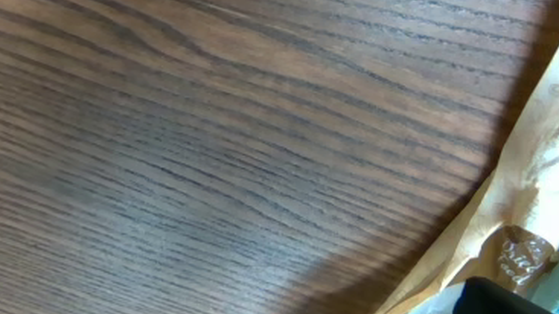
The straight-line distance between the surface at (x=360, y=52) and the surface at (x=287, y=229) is 65 mm.
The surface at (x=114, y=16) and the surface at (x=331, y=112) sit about 74 mm from each other.
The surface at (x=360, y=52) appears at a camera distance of 151 mm.
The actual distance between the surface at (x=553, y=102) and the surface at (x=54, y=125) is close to 157 mm.
